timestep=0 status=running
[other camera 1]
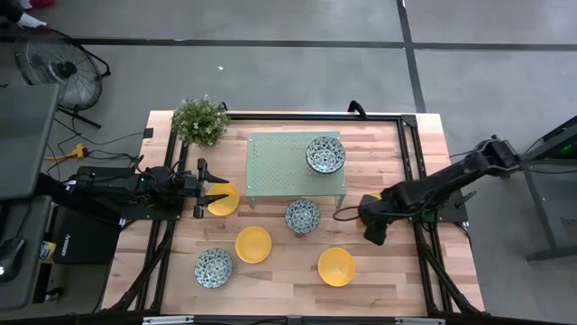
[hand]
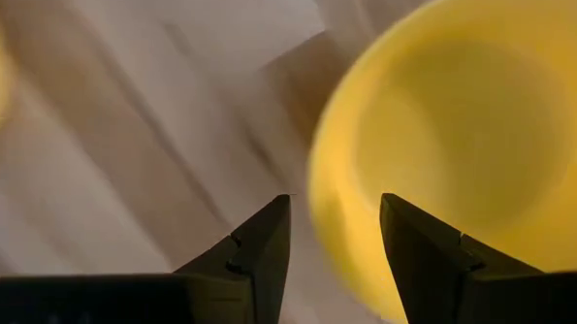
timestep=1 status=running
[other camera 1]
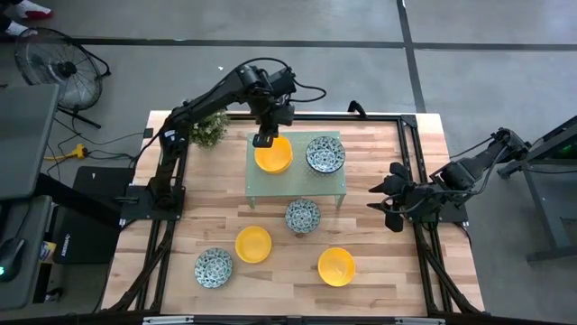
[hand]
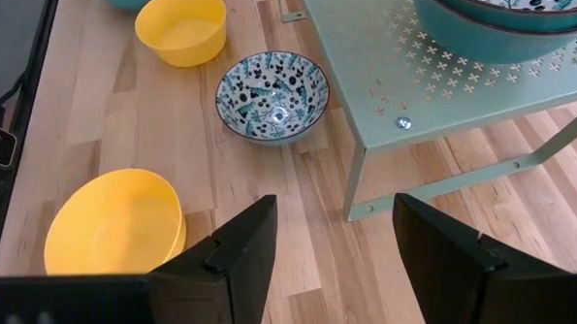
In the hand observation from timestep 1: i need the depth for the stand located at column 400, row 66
22.0 cm
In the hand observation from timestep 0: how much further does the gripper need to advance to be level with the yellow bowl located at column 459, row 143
3.2 cm
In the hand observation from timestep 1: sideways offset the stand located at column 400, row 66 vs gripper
5.4 cm right
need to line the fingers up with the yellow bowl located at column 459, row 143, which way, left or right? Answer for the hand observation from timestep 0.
right
